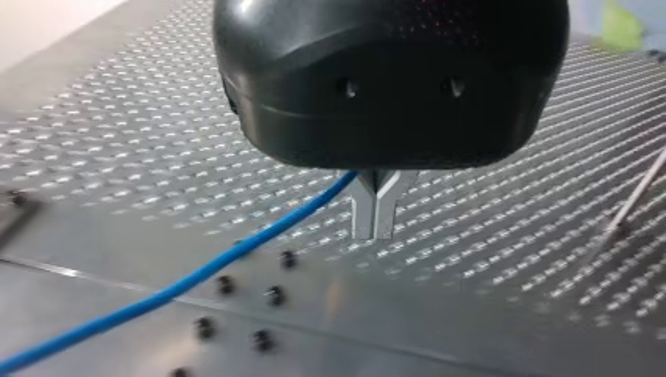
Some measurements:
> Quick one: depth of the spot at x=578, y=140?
The spot at x=578, y=140 sits about 50.5 cm away.
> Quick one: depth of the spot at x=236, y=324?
The spot at x=236, y=324 sits about 25.7 cm away.
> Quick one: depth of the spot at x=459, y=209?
The spot at x=459, y=209 sits about 37.3 cm away.
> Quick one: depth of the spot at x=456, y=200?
The spot at x=456, y=200 sits about 38.3 cm away.
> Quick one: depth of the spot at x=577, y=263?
The spot at x=577, y=263 sits about 34.8 cm away.
